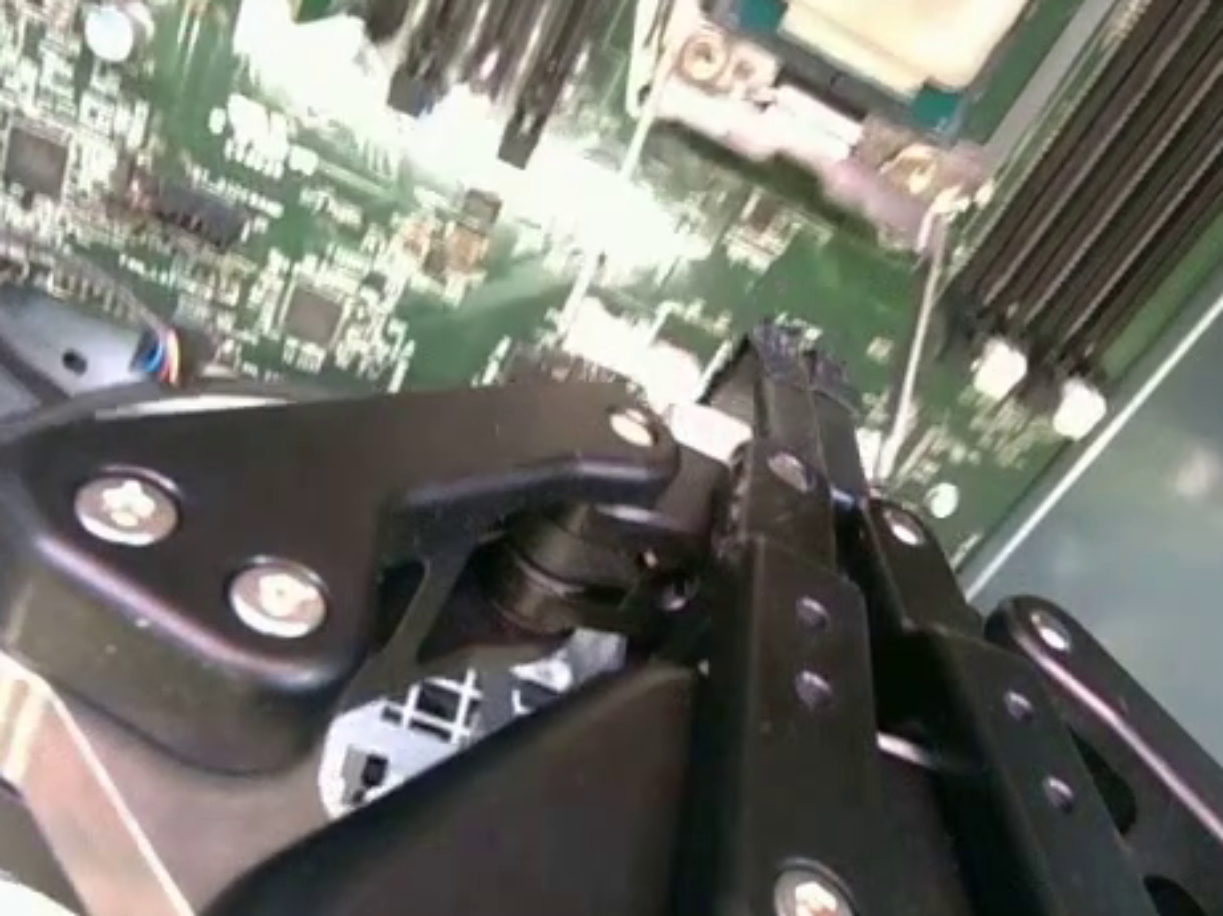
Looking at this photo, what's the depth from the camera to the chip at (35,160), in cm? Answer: About 20.4 cm.
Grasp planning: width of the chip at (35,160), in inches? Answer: About 0.5 in.
